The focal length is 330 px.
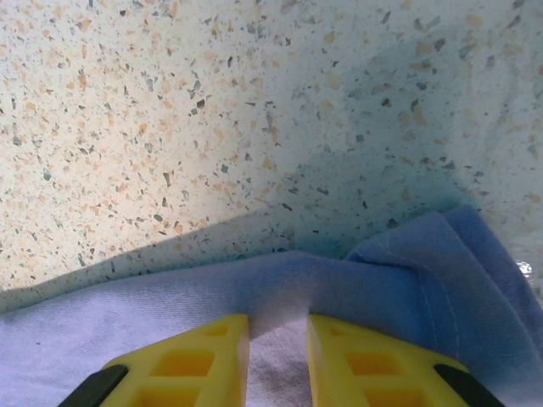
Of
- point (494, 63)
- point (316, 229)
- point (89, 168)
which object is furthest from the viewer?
point (89, 168)

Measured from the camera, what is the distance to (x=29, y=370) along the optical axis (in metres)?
0.157

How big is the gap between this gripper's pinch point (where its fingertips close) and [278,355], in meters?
0.022

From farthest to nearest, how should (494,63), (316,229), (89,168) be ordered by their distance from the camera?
1. (89,168)
2. (316,229)
3. (494,63)

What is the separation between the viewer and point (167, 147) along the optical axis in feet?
0.349

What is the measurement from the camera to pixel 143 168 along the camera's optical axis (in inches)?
4.40

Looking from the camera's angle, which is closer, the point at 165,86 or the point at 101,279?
the point at 165,86

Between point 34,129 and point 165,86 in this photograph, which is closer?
point 165,86

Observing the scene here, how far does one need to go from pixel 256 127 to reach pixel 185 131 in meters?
0.024

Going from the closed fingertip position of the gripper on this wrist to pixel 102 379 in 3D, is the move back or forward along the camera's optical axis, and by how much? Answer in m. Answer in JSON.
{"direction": "back", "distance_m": 0.034}

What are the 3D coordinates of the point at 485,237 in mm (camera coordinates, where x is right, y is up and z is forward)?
(52, -8, 80)

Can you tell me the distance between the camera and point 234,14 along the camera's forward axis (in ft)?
0.286

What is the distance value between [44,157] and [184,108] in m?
0.065

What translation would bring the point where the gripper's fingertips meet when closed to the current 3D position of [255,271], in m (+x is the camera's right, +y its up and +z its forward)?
(-0.006, 0.015, 0.006)

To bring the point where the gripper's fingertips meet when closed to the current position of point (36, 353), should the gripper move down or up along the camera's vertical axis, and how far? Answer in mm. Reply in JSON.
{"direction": "down", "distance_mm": 31}

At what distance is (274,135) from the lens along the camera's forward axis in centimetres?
9.4

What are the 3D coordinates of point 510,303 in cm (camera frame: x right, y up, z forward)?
(6.0, -2.4, 8.2)

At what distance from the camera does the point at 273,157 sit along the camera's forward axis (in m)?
0.096

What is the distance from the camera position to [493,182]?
80mm

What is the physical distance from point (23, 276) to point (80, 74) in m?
0.102

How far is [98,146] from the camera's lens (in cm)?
11.5

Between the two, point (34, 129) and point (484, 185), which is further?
point (34, 129)

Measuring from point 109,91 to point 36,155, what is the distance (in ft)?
0.148

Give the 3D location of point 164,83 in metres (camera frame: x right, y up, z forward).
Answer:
(-0.033, 0.037, 0.100)

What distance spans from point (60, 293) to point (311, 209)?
4.83 inches

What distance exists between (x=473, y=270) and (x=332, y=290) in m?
0.035

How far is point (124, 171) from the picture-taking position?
4.52 inches
